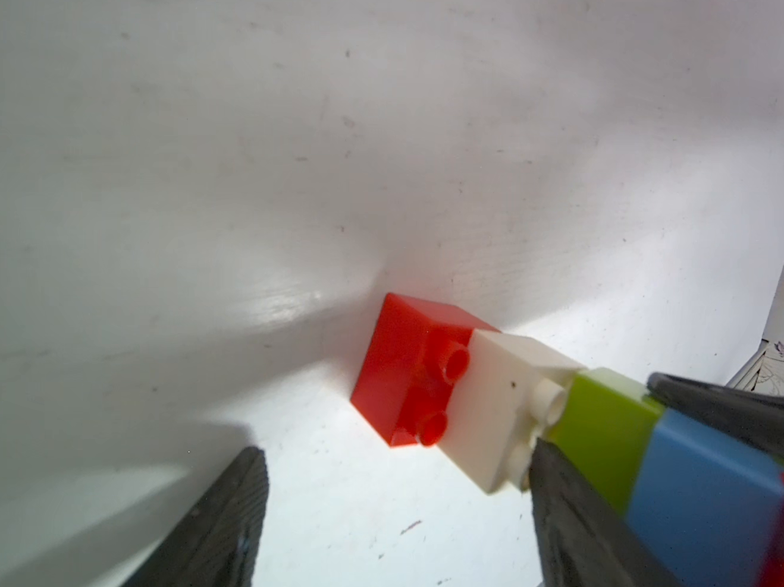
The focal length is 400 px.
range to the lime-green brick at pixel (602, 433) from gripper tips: 5 centimetres
